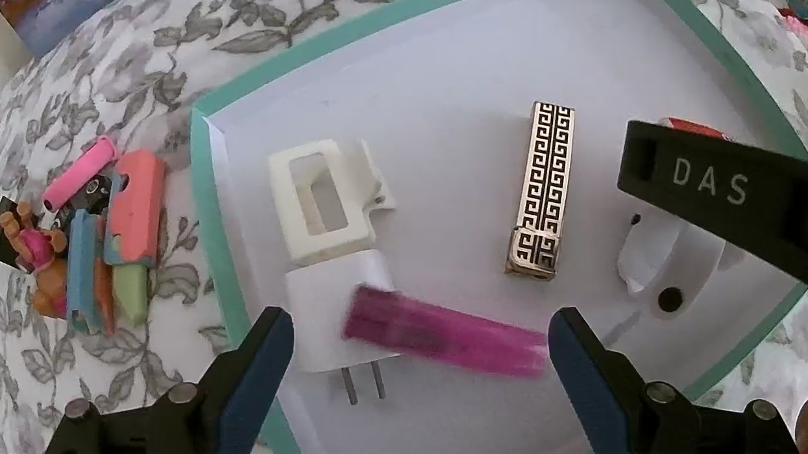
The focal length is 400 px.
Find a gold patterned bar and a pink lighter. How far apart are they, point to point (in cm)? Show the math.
Gold patterned bar: pixel (533, 252), depth ~ 15.2 cm
Pink lighter: pixel (389, 319), depth ~ 13.8 cm
Difference across the image ~ 6.0 cm
Depth difference = 15.2 - 13.8 = 1.4 cm
Straight-line distance = sqrt(difference across the image**2 + depth difference**2) = sqrt(6.0**2 + 1.4**2) = 6.2 cm
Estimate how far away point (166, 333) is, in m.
0.18
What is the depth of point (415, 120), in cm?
19.7
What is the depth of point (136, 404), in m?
0.16
